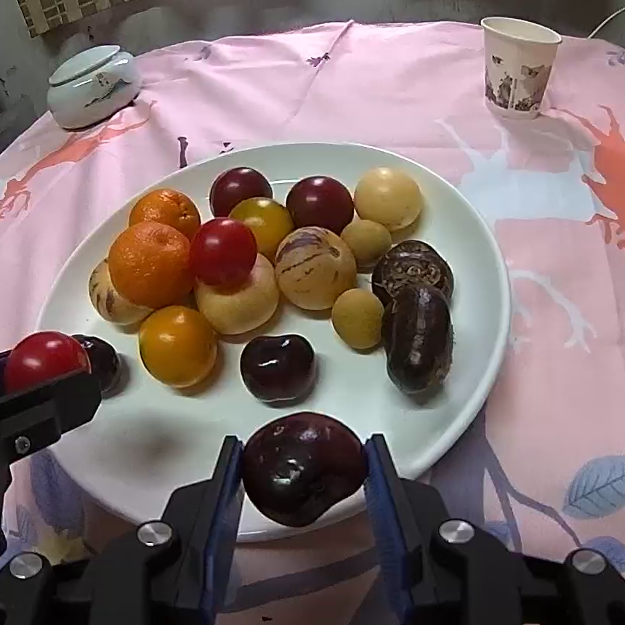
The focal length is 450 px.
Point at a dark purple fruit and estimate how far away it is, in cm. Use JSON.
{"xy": [303, 469], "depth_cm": 10.8}
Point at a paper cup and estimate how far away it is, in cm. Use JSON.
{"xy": [519, 67], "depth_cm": 29.1}
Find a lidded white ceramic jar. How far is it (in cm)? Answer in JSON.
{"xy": [94, 85], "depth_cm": 45.6}
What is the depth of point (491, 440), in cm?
18.0
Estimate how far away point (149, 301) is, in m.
0.204
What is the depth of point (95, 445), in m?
0.196
